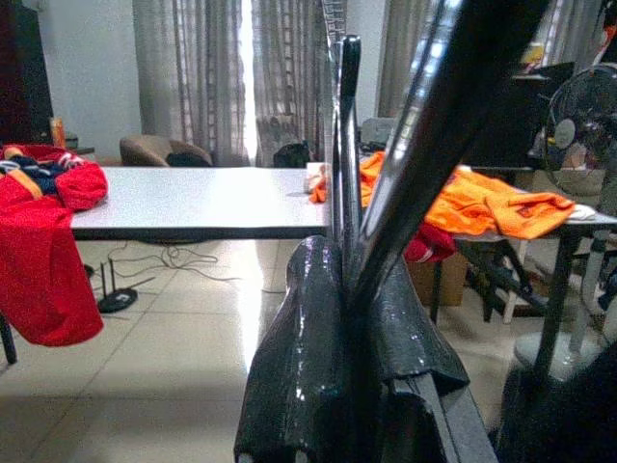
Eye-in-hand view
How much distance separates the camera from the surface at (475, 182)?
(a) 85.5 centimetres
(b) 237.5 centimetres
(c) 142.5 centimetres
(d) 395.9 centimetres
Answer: (a) 85.5 centimetres
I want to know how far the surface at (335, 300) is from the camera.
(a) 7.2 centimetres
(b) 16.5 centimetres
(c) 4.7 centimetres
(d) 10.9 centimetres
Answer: (a) 7.2 centimetres
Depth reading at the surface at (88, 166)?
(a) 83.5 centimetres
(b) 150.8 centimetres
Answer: (a) 83.5 centimetres
